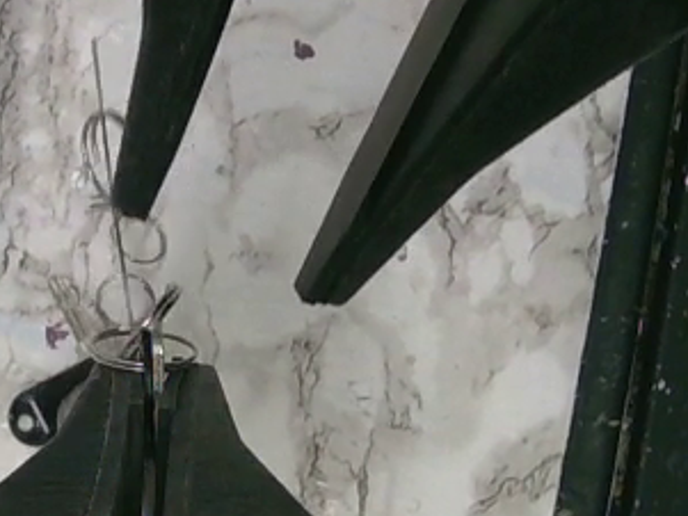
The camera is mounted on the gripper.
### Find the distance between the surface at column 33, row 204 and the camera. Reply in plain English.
The depth is 336 millimetres.

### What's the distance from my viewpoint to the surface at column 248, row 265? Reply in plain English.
The surface at column 248, row 265 sits about 354 millimetres away.

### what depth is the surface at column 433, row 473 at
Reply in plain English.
Roughly 362 millimetres.

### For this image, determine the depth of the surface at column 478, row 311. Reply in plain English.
Somewhere near 376 millimetres.

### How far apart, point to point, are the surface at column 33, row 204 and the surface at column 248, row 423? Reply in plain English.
The distance is about 120 millimetres.

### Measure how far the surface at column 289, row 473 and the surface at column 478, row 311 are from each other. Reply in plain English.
Straight line: 101 millimetres.

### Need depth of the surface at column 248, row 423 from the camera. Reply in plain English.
Approximately 347 millimetres.

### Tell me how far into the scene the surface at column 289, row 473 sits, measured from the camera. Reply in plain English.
It's roughly 348 millimetres from the lens.

